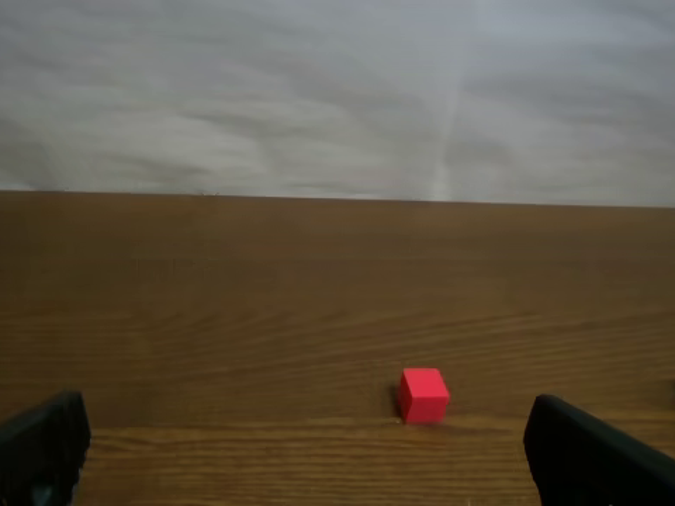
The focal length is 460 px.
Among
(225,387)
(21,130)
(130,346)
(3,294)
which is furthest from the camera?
(21,130)

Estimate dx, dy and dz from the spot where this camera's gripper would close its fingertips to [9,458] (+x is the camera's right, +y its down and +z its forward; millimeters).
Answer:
(-48, -1, -23)

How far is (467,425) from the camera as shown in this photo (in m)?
0.326

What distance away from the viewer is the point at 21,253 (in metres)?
0.452

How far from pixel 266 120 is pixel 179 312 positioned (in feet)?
0.990

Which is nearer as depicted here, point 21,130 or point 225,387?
point 225,387

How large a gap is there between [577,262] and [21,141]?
0.706m

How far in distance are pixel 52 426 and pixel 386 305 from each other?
372mm

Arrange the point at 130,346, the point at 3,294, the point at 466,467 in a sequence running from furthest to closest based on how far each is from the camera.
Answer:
the point at 3,294
the point at 130,346
the point at 466,467

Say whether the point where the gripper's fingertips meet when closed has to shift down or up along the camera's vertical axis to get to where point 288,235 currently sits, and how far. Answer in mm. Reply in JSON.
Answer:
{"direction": "up", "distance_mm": 57}

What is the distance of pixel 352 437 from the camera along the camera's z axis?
1.000 ft

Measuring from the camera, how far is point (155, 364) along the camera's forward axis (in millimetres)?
340

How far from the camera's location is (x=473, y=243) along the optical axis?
0.577 metres

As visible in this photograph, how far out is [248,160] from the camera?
61.4cm

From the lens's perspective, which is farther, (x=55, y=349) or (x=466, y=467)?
(x=55, y=349)

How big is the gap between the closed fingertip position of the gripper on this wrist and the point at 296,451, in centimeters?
21.6

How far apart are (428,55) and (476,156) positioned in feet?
0.522

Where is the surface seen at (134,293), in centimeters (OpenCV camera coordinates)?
(-19.2, 3.8, 41.5)

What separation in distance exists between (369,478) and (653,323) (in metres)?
0.345

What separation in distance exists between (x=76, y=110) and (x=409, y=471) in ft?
1.813

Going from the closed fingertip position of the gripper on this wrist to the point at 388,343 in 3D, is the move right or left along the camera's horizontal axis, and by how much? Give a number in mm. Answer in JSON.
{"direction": "right", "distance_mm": 51}

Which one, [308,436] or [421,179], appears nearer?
[308,436]

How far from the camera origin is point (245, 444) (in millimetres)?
290

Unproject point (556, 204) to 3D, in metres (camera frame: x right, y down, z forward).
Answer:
(0.331, -0.074, 0.720)

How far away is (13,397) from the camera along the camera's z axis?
0.298 metres

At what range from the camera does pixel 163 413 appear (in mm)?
302

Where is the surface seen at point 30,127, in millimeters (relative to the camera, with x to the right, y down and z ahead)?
(-390, -160, 546)
